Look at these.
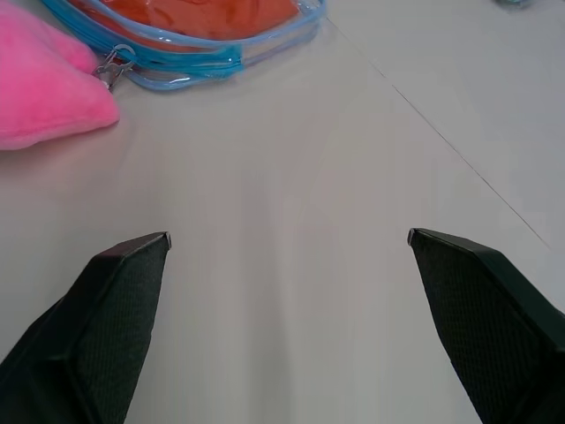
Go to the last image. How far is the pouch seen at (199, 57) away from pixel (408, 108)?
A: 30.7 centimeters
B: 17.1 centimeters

B

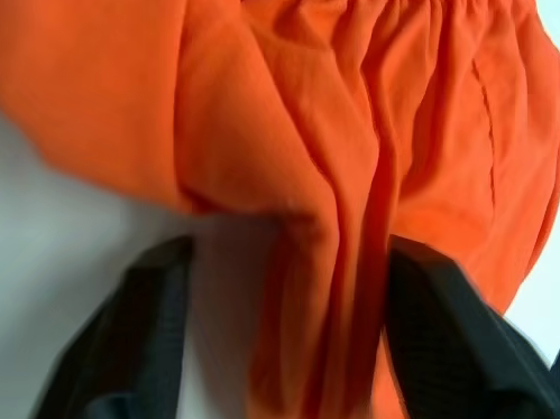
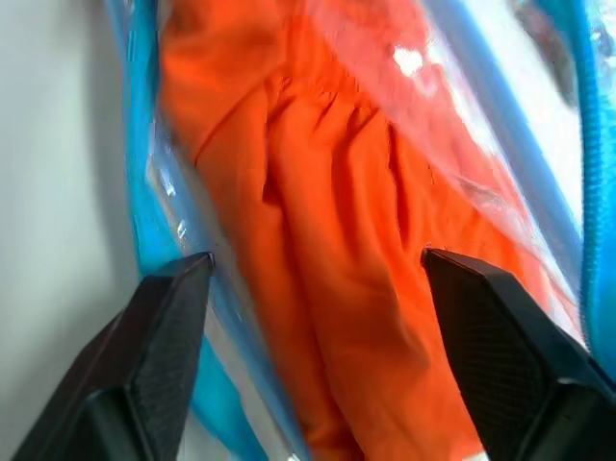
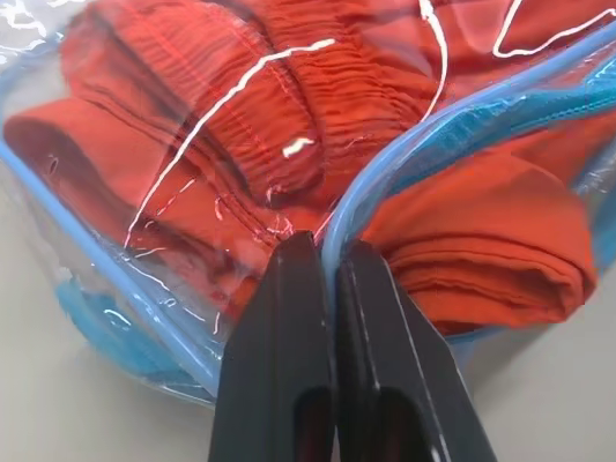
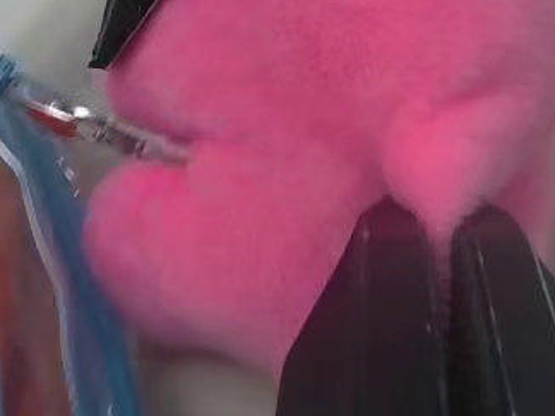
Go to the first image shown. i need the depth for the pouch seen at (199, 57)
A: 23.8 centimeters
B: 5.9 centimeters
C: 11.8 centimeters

A

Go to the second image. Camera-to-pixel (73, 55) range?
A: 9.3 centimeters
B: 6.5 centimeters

B

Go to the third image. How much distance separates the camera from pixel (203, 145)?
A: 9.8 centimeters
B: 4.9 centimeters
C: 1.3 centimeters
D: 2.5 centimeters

A

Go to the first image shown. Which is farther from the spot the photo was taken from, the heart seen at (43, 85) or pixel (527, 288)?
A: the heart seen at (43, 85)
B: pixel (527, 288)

A

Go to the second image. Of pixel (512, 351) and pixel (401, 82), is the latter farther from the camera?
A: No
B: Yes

B

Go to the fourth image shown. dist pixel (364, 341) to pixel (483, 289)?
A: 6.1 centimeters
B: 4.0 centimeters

B

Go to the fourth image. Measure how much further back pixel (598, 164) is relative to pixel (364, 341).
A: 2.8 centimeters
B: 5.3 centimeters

B

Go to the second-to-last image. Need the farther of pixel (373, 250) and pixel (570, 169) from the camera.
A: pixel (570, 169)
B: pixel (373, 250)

A

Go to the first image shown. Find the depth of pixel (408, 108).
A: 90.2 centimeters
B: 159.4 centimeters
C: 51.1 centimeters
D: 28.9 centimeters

D

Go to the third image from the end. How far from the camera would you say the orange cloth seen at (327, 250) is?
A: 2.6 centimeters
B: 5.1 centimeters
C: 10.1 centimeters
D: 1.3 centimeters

C

